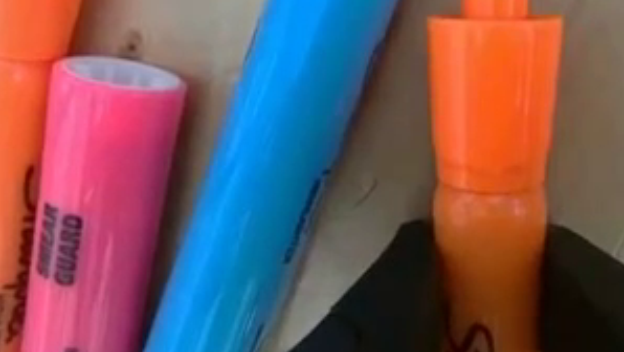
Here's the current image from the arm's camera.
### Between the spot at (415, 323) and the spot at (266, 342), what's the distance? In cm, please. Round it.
~5 cm.

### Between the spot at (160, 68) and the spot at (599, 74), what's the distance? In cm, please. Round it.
~7 cm.

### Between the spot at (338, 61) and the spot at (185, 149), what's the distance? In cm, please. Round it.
~3 cm.

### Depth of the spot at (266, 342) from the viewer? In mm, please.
~116 mm.

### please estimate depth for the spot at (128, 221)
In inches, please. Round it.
~4 in.

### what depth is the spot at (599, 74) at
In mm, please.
~91 mm.

